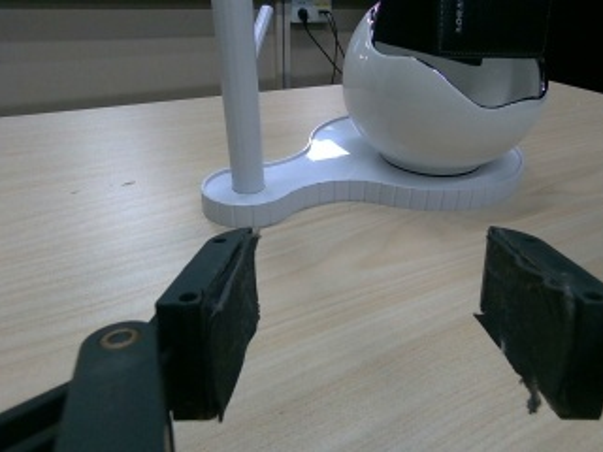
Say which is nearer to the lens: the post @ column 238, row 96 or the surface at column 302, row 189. The post @ column 238, row 96.
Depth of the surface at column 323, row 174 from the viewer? Roughly 10.6 inches.
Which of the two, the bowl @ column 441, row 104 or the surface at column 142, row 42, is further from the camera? The surface at column 142, row 42.
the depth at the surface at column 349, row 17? Roughly 59.9 inches.
